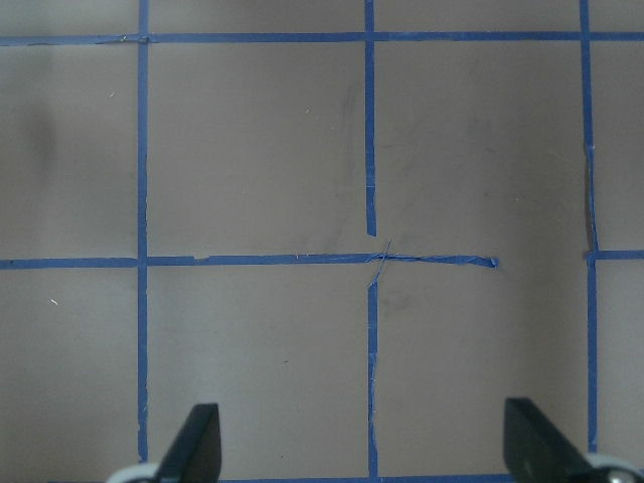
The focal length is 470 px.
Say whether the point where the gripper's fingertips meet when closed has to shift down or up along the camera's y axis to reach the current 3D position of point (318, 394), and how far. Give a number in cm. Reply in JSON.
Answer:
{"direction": "down", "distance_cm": 10.5}

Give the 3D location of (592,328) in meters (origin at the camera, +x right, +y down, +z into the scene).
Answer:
(0.292, 0.093, 0.506)

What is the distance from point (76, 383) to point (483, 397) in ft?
1.43

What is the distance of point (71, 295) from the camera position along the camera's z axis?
0.49m

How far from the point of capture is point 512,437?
140mm

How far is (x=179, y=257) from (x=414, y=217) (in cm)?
25.4

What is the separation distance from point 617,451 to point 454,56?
1.521 feet

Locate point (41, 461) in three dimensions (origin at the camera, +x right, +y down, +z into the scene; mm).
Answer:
(-299, 232, 494)

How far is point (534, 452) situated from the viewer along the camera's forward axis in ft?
0.41

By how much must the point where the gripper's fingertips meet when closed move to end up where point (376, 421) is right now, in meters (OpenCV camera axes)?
(0.045, 0.133, 0.340)

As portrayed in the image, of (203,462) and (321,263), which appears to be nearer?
(203,462)

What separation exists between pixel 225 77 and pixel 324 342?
30.2 centimetres

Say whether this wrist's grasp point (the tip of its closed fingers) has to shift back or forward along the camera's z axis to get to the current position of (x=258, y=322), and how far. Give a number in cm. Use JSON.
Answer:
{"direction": "forward", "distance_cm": 33.9}

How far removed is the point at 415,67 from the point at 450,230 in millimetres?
180

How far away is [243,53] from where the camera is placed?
1.640 ft

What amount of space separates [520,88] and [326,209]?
0.25 meters

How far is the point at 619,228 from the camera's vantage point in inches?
19.94

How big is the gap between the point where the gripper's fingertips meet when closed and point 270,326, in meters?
0.35

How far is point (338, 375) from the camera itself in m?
0.50

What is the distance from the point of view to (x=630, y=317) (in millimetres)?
506

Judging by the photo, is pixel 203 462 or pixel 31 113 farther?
pixel 31 113

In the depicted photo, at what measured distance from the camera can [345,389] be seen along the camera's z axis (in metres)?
0.50

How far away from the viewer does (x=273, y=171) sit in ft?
1.64

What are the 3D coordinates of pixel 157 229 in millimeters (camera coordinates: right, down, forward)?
(-176, -14, 497)
